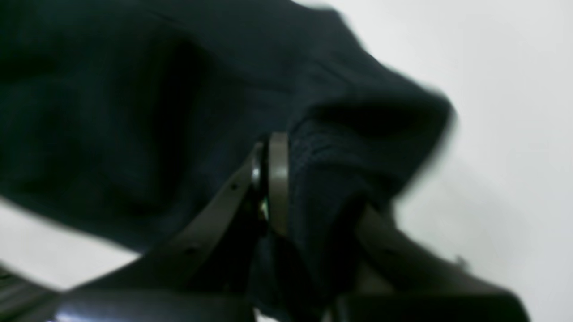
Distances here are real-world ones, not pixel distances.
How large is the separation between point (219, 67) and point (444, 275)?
181 mm

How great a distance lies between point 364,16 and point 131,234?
26.5 centimetres

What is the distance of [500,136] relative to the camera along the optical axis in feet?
0.683

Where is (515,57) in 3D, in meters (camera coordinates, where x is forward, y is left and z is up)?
(0.206, -0.194, 0.088)

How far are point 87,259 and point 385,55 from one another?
31.8 centimetres

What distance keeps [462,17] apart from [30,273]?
0.458m

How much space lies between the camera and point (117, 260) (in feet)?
0.681

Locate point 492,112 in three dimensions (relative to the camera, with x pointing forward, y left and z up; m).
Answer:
(0.208, -0.175, 0.042)

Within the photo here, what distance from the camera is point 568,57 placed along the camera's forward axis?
204 mm

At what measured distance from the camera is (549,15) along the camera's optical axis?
0.204 m

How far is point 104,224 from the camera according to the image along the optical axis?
0.654 feet

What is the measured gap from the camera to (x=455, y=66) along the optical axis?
0.677ft

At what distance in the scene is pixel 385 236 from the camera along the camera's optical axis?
6.4 centimetres

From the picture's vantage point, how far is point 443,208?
0.212 meters

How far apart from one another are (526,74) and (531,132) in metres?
0.050

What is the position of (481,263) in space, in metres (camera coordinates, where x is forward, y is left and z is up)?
(0.211, -0.169, -0.088)

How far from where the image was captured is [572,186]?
0.206 meters
